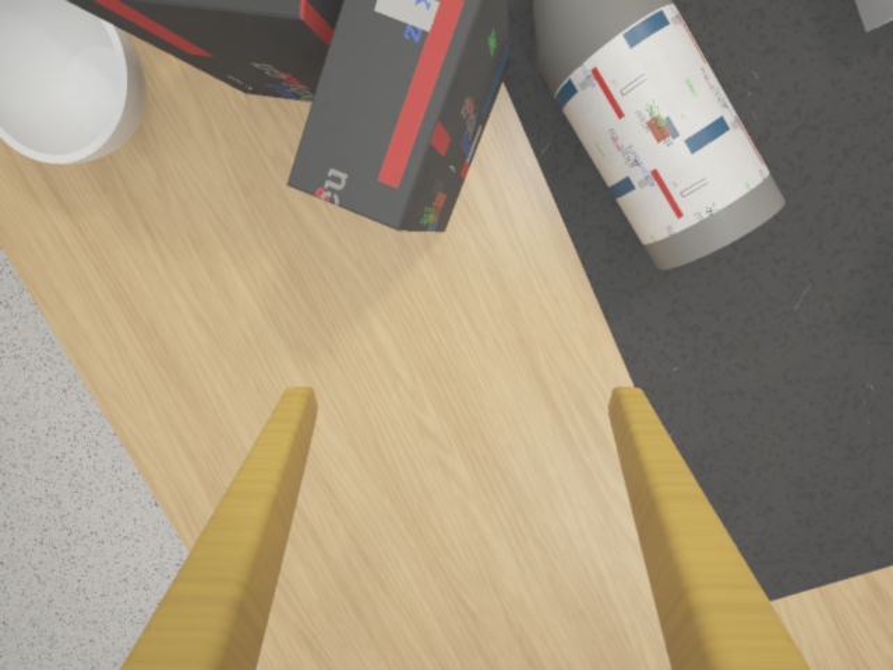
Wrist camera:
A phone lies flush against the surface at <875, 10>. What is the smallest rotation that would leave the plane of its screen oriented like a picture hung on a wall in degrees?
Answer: 0 deg
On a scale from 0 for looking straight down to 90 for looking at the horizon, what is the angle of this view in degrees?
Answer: 13 deg
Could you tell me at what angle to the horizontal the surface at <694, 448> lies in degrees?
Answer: 0 deg
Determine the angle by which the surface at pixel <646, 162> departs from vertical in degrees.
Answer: 56 deg
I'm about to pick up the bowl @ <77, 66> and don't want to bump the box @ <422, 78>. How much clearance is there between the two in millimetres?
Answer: 130 mm
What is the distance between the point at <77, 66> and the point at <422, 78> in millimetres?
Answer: 258 mm
